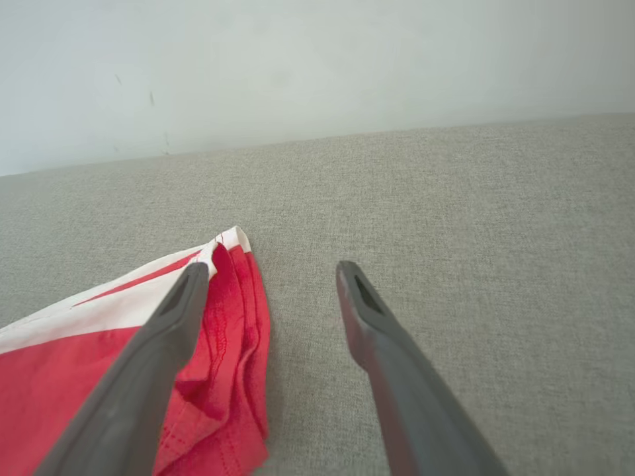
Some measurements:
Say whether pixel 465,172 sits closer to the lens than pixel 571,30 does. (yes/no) Yes.
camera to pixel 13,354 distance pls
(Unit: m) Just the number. 0.163
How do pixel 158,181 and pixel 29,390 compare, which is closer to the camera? pixel 29,390
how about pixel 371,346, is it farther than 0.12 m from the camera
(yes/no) No.
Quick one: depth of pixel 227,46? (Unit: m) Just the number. 0.351
